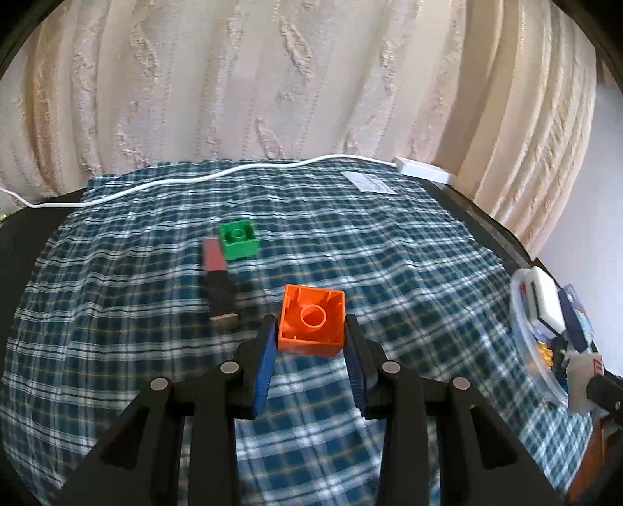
In this image, the surface at (337, 279) is behind the surface at (312, 301) by roughly 4 inches.
From the lens, the surface at (436, 196) is about 17 inches away.
The Euclidean distance from the surface at (337, 279) to the surface at (312, 301) measures 4 inches.
Of the surface at (120, 233) and the surface at (471, 156), the camera is closer to the surface at (120, 233).
The depth of the surface at (201, 134) is 13 inches.
